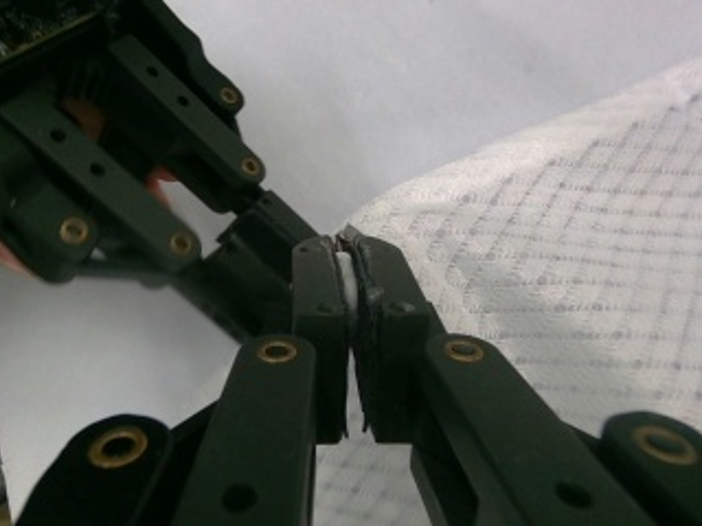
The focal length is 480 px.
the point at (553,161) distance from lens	16 centimeters
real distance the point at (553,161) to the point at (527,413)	12 centimeters
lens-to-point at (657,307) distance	13 centimeters
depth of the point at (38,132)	9 centimeters
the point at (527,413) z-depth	6 centimeters
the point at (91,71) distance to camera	11 centimeters
